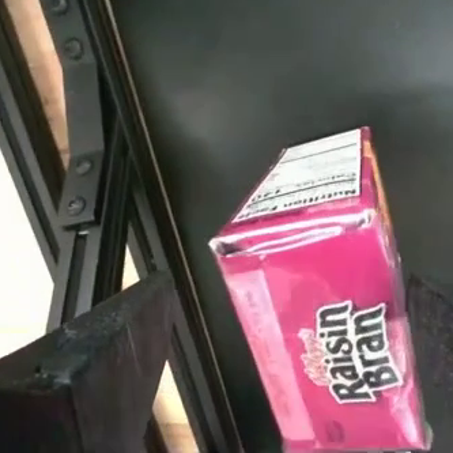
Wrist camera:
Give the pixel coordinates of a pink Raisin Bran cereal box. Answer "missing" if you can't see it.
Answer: x=336, y=305
